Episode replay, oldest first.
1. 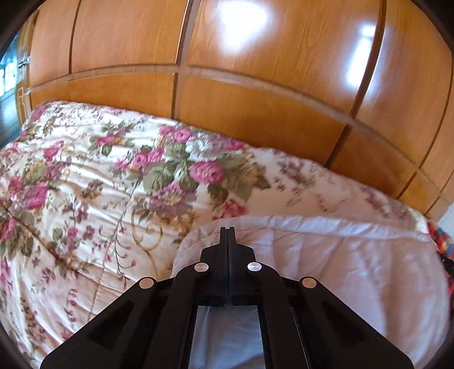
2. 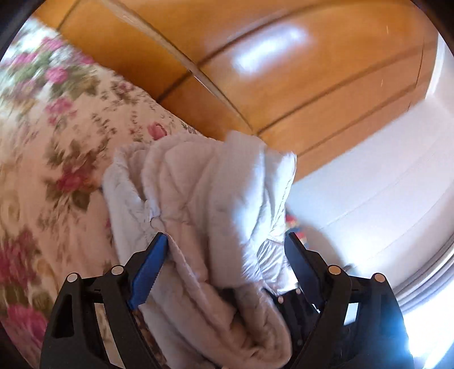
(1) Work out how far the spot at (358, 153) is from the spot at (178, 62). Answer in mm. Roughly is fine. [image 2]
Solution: approximately 1282 mm
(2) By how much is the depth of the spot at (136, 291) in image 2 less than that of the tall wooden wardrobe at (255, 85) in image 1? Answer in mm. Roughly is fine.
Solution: 241 mm
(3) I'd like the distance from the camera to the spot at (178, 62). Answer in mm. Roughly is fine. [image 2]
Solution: approximately 338 mm
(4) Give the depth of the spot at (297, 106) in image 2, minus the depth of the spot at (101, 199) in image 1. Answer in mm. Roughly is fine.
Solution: 387 mm
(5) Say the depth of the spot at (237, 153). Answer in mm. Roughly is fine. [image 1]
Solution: approximately 303 mm
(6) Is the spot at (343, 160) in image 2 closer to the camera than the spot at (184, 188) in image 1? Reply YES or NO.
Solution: NO
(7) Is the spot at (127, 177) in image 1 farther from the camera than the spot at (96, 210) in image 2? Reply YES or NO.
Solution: YES
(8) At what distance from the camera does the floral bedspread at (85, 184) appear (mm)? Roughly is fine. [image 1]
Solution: approximately 198 mm
